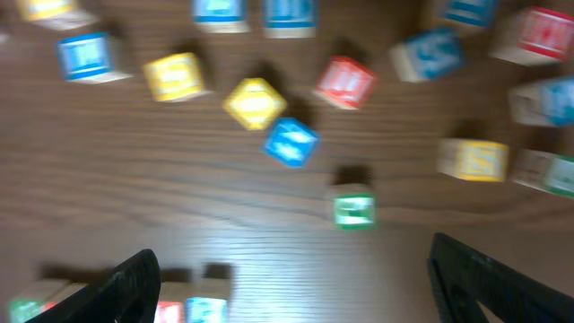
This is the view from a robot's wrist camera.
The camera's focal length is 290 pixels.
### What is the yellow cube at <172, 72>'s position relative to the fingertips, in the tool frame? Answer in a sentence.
I can touch the yellow cube at <172, 72> with my fingertips by moving 85 mm left, 41 mm up and 154 mm forward.

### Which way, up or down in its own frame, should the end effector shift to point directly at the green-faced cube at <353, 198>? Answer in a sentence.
In the tool frame, pointing straight at the green-faced cube at <353, 198> requires the gripper to move down.

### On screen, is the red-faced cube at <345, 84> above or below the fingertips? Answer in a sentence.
The red-faced cube at <345, 84> appears above the fingertips in the shot.

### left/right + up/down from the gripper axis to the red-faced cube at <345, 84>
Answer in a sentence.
The in-plane displacement from the gripper axis to the red-faced cube at <345, 84> amounts to 45 mm right and 32 mm up.

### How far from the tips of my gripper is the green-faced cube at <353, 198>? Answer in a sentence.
Distance from the claw tips to the green-faced cube at <353, 198> is estimated at 147 mm.

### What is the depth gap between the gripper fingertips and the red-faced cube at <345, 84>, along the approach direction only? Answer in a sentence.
The along-axis distance from the fingertips to the red-faced cube at <345, 84> works out to 150 mm.

